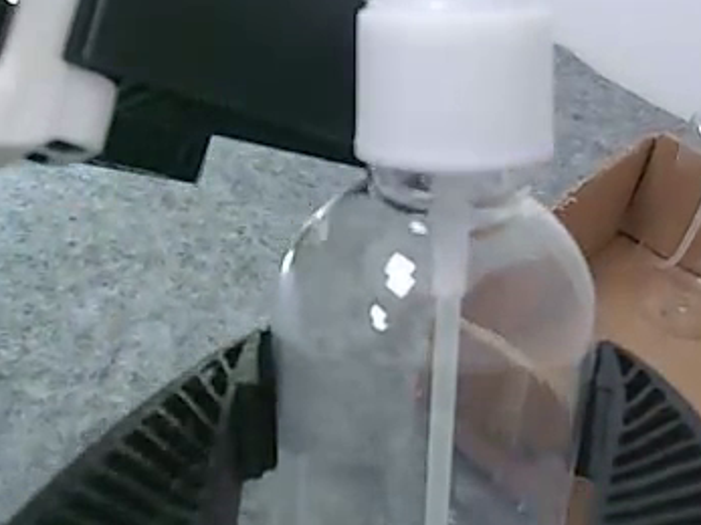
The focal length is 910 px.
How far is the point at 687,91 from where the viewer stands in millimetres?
464

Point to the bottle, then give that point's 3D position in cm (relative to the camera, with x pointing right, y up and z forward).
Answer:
(427, 358), at (0.9, -1.1, 11.0)

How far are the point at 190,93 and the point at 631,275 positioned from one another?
0.875 feet

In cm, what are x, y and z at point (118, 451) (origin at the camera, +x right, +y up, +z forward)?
(-2.5, -2.0, 10.3)

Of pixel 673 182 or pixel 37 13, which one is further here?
pixel 673 182

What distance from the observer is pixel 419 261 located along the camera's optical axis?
0.356 feet

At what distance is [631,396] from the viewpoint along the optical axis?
0.12 meters

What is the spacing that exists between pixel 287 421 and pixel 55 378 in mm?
181

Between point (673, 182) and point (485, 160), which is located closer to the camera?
point (485, 160)

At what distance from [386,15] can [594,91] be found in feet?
1.27

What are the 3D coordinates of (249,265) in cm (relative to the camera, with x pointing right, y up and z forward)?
(-3.6, -0.1, 32.8)

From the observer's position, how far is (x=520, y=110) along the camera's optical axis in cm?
9.9

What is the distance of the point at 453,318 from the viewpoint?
108mm

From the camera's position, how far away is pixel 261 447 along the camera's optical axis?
12.4 cm

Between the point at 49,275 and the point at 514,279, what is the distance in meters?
0.24

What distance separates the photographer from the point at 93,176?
1.152ft

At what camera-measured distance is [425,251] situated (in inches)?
4.27
